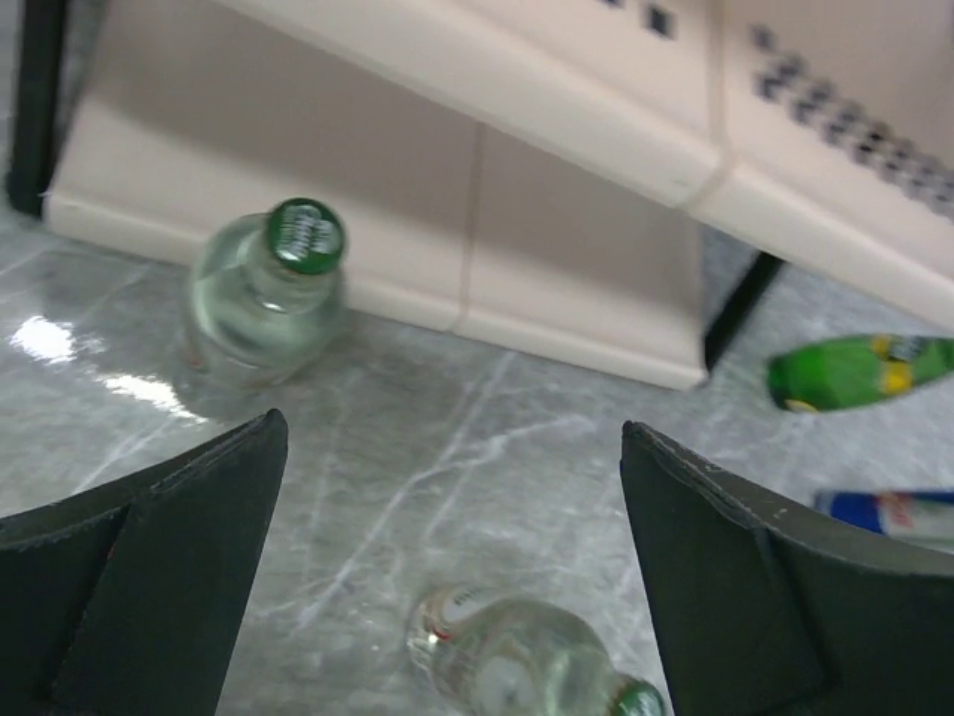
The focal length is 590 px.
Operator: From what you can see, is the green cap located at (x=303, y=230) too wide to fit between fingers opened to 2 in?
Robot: No
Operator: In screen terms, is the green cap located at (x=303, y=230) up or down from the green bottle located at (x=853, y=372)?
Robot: up
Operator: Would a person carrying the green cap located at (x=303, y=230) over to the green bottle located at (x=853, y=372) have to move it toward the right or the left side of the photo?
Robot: right
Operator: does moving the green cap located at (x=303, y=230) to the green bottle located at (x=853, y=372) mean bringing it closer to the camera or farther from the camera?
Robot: farther
